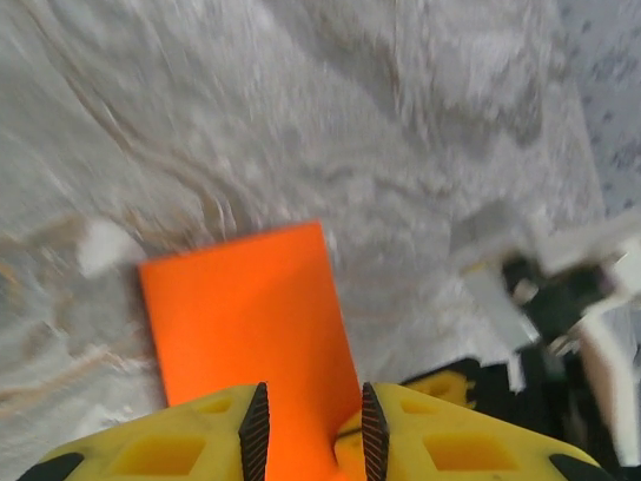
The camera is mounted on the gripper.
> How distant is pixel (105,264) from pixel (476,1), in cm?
~37.0 centimeters.
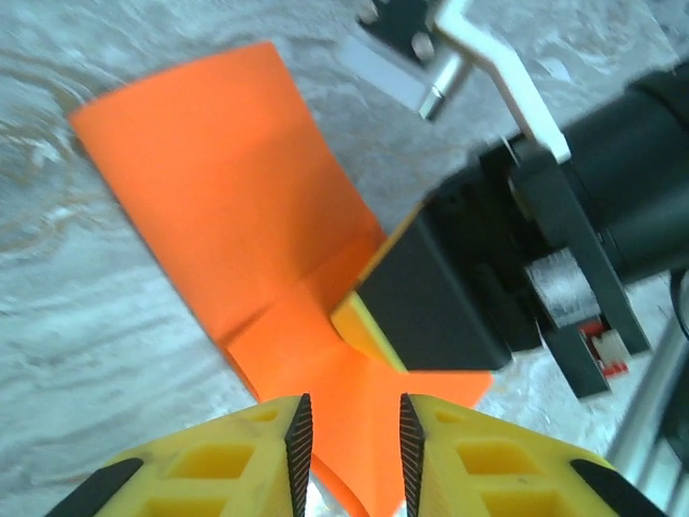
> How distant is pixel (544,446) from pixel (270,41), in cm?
~20.2 centimeters.
